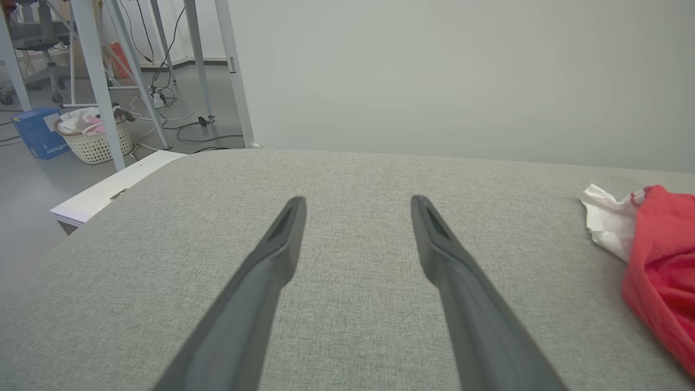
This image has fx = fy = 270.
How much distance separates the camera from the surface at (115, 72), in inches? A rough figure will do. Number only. 89
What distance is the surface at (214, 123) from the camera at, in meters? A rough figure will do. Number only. 1.49
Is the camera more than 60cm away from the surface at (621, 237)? no
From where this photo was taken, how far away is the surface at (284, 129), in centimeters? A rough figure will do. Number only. 68
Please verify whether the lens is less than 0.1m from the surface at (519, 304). no
